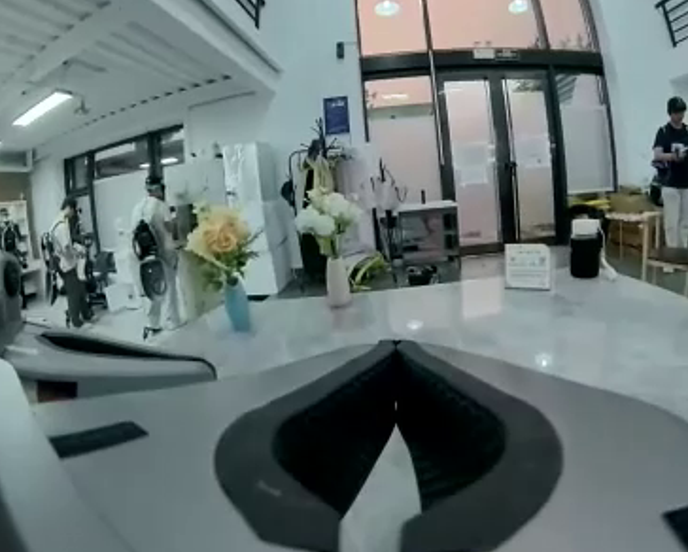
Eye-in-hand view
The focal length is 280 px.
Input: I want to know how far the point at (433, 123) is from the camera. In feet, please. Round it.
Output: It's about 10 ft away.
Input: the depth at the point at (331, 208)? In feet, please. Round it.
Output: The depth is 2 ft.
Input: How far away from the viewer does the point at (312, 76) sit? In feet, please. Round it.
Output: About 10 ft.
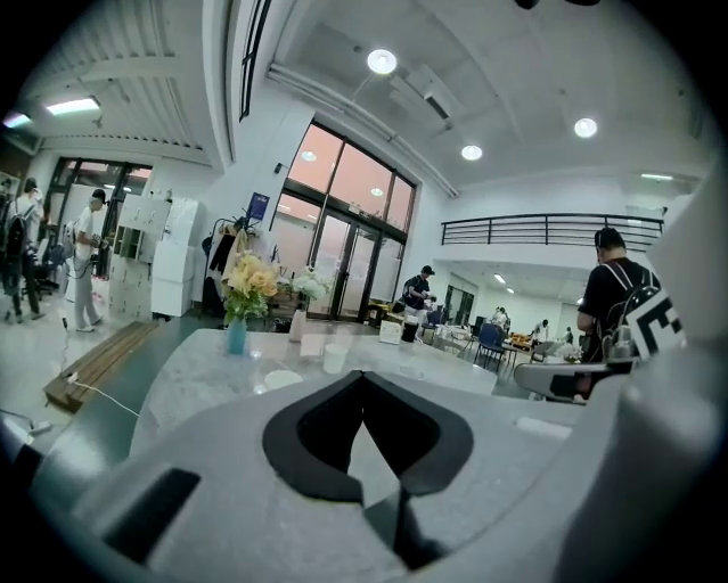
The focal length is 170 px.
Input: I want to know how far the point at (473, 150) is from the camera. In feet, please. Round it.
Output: It's about 10 ft away.
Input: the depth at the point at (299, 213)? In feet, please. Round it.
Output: The depth is 11 ft.
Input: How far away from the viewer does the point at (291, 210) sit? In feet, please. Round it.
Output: About 10 ft.
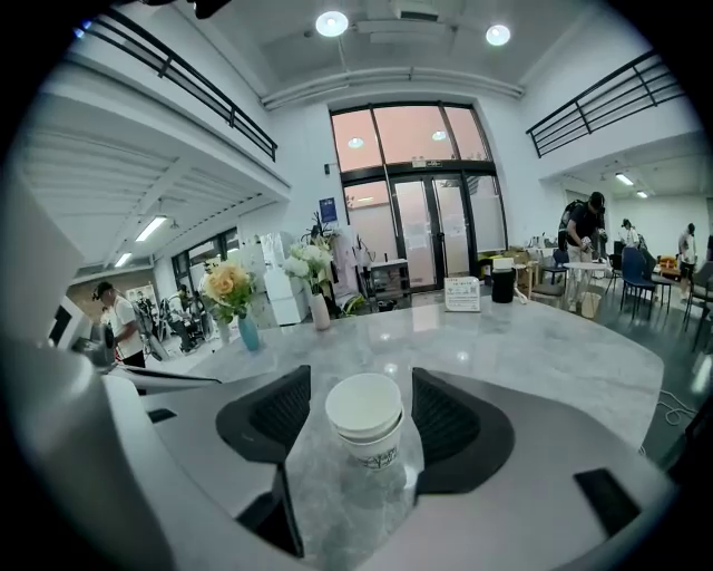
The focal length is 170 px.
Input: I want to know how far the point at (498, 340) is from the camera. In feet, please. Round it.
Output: It's about 1 ft away.
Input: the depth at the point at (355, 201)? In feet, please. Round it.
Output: The depth is 11 ft.
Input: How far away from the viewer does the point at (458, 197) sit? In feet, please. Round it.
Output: About 10 ft.
